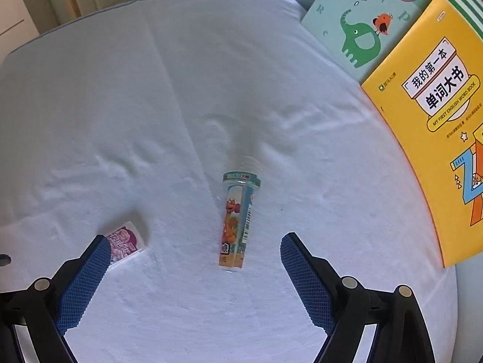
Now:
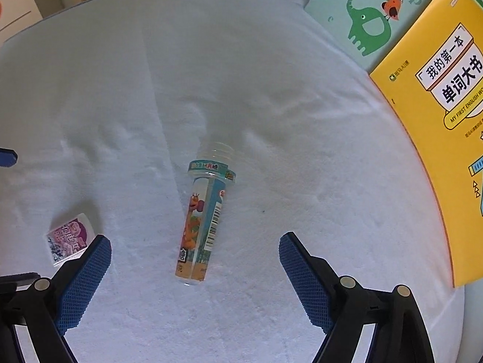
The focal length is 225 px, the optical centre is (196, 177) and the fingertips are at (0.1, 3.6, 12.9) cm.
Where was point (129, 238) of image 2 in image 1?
[174, 240]
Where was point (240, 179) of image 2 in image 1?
[261, 184]
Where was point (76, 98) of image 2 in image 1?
[103, 114]
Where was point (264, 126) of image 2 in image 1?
[276, 139]
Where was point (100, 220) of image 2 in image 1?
[146, 226]
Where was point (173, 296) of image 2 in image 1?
[216, 284]
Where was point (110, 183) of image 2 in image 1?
[151, 193]
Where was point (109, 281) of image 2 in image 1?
[159, 278]
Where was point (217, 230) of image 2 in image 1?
[249, 226]
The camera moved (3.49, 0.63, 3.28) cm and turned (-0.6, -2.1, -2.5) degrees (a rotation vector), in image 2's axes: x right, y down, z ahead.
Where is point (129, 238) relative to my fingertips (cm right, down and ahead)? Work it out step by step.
Match in image 1: (174, 240)
Lens distortion: small
Without the rotation = (174, 240) rotated by (0.6, 2.1, 2.5) degrees = (180, 236)
Disparity in x = 180 − 129 = 51 px
Pixels from centre = 180 − 196 = -16 px
Depth = (focal length × move right − pixels from centre × move ahead) ÷ disparity = (225 × 3.49 − (-16) × 3.28) ÷ 51 = (785.25 − (-52.48)) ÷ 51 = 837.73 ÷ 51 = 16.4 cm
Right of the camera ≈ -5.2 cm
Down from the camera ≈ 4.8 cm
From the fingertips = (right, down, depth) − fingertips = (-5.2, 4.8, 16.4) − (0.1, 3.6, 12.9) = (-5.3, 1.2, 3.5) cm
If I closed now, would that point be between the fingertips? no
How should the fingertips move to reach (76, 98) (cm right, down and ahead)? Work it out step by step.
Match in image 1: (103, 114)
Lens distortion: too large to triangulate
Depth by eye ≈ 20.7 cm
Right of the camera ≈ -12.8 cm
Down from the camera ≈ -8.5 cm
From the fingertips = (right, down, depth) − fingertips = (-12.8, -8.5, 20.7) − (0.1, 3.6, 12.9) = (-12.9, -12.1, 7.8) cm
If I closed now, would that point be between the fingertips? no
